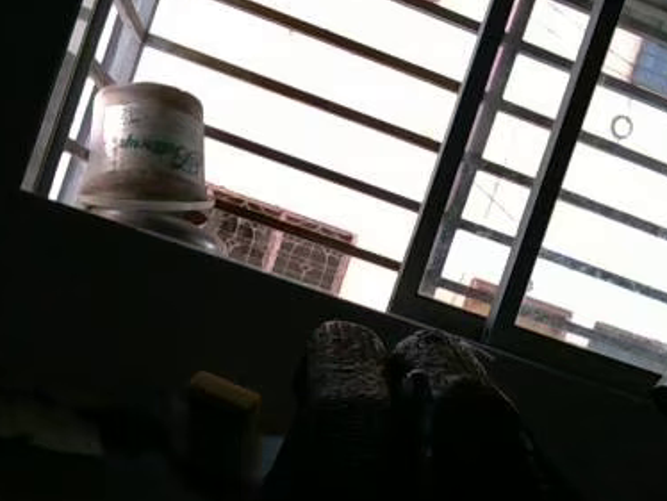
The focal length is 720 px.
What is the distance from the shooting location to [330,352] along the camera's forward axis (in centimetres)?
9.5

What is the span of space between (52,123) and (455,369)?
0.744 meters

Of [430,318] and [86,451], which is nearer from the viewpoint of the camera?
[86,451]

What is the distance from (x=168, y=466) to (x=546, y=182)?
524mm

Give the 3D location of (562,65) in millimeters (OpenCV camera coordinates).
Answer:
(292, -236, 938)

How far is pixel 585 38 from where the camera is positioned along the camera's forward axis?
2.811 ft

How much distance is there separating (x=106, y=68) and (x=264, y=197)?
0.300 m

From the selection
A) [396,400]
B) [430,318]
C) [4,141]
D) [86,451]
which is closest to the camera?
[396,400]

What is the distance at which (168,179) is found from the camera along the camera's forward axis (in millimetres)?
917

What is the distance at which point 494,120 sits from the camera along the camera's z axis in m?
0.891

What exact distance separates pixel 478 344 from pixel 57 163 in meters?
0.503

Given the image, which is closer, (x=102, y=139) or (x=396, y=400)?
(x=396, y=400)

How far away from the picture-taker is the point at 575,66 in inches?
33.92

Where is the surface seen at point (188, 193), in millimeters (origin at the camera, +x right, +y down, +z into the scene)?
(-186, -73, 927)

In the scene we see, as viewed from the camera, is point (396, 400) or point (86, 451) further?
point (86, 451)

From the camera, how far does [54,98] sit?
2.397 feet

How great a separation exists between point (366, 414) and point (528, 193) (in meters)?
0.829

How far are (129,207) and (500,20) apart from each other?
0.498 m

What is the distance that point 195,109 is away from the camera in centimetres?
98.9

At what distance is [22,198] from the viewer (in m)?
0.694

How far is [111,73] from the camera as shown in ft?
3.338

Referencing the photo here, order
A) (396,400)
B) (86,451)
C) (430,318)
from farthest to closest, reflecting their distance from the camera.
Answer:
(430,318) > (86,451) > (396,400)

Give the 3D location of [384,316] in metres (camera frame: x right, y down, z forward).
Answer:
(0.054, 0.070, 0.766)
